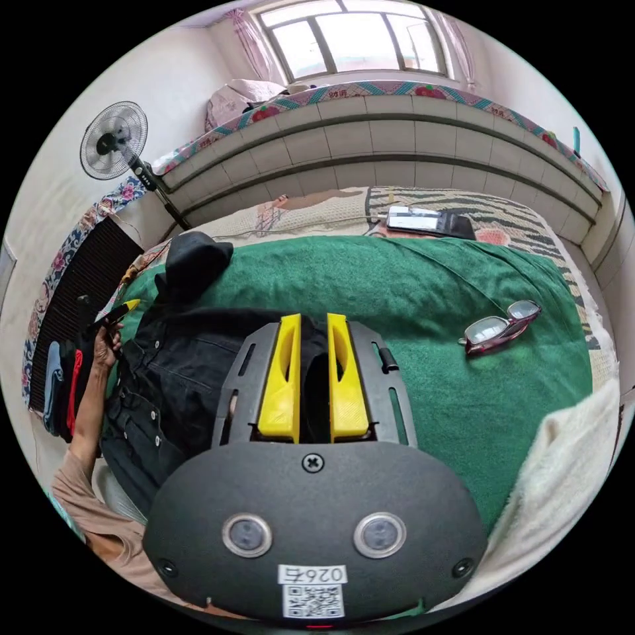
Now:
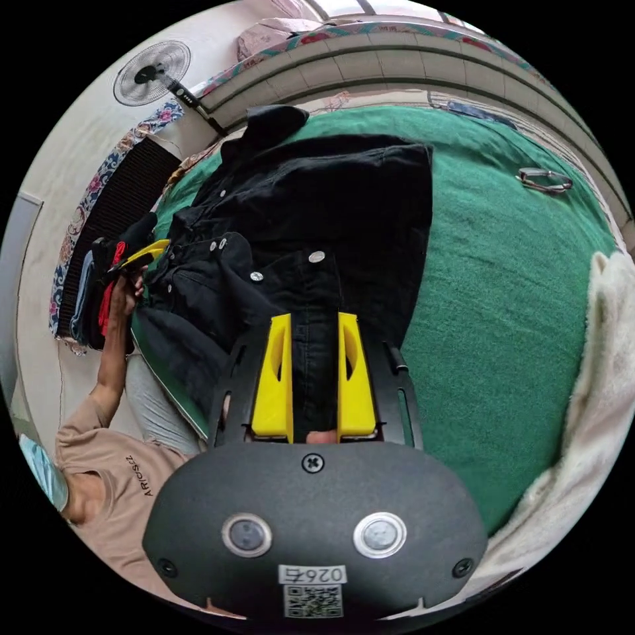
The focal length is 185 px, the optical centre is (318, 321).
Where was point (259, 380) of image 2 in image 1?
moved
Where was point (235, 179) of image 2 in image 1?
[166, 333]
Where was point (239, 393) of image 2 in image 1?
on the gripper
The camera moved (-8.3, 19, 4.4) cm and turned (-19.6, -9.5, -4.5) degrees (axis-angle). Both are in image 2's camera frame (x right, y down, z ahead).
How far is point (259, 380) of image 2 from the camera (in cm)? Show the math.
In image 1: it moved, so can't triangulate
Estimated depth ≈ 7.7 cm
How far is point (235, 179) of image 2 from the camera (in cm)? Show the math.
In image 1: (166, 333)
Lens distortion: too large to triangulate
Estimated depth ≈ 30.6 cm
